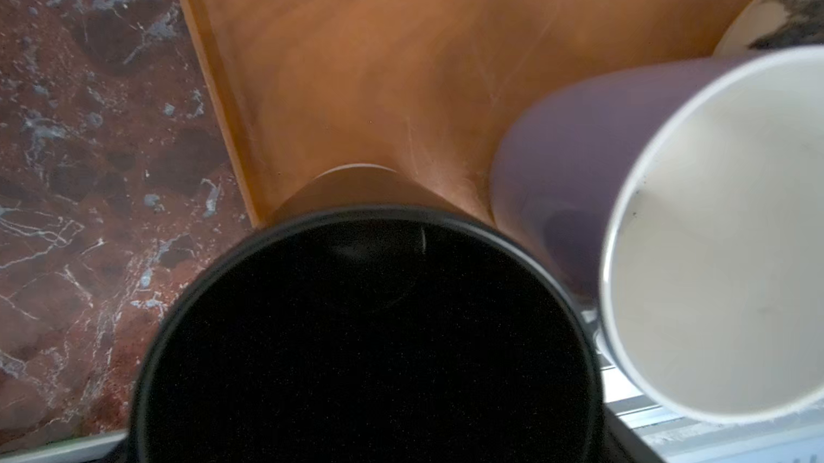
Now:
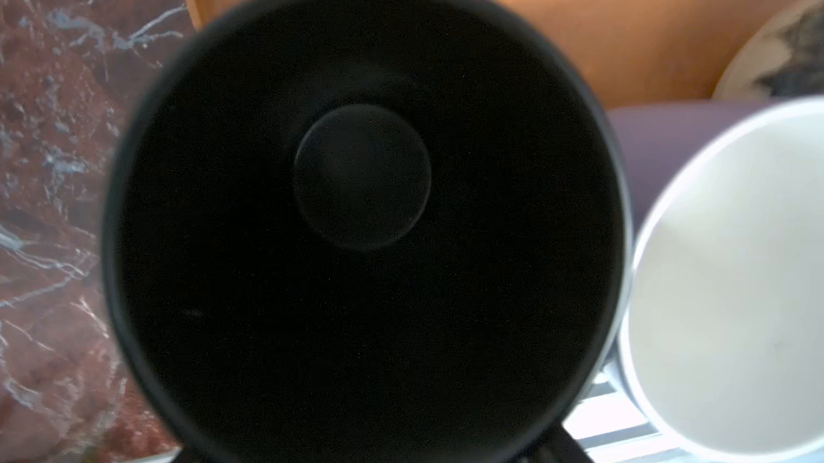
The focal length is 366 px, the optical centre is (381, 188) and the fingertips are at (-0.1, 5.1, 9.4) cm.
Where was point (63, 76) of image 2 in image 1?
[41, 37]
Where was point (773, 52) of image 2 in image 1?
[770, 15]
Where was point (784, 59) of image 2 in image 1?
[781, 22]
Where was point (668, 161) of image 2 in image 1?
[649, 123]
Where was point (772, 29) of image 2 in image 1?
out of view
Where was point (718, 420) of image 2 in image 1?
[714, 381]
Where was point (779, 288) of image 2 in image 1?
[769, 252]
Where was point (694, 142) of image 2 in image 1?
[677, 100]
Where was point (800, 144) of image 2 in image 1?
[793, 103]
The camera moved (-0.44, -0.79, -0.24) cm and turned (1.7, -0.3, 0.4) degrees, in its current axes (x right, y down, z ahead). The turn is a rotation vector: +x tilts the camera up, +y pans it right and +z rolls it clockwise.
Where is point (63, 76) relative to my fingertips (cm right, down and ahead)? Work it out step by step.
Match in image 1: (41, 37)
Lens distortion: small
Without the rotation = (41, 37) rotated by (-1.7, 0.3, -0.4) degrees = (47, 53)
Shift in y = 53 - 76 = -23 px
Pixels from centre = 53 - 188 = -135 px
Depth = (focal length · move down - pixels from centre · move ahead) / shift = (366 · (-0.79) - (-135) · (-0.24)) / (-23) = (-289.14 - 32.4) / (-23) = -321.54 / (-23) = 14.0 cm
Right of the camera ≈ -12.2 cm
Down from the camera ≈ -4.0 cm
Offset = (right, down, depth) - fingertips = (-12.2, -4.0, 14.0) - (-0.1, 5.1, 9.4) = (-12.1, -9.1, 4.6) cm
Between the fingers? no
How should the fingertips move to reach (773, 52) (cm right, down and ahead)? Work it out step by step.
Match in image 1: (770, 15)
Lens distortion: small
Without the rotation = (770, 15) rotated by (-1.7, 0.3, -0.4) degrees = (768, 25)
Shift in y = 25 - 52 = -27 px
Pixels from centre = 25 - 188 = -163 px
Depth = (focal length · move down - pixels from centre · move ahead) / shift = (366 · (-0.79) - (-163) · (-0.24)) / (-27) = (-289.14 - 39.12) / (-27) = -328.26 / (-27) = 12.2 cm
Right of the camera ≈ 13.1 cm
Down from the camera ≈ -4.2 cm
Offset = (right, down, depth) - fingertips = (13.1, -4.2, 12.2) - (-0.1, 5.1, 9.4) = (13.2, -9.3, 2.8) cm
Between the fingers? no
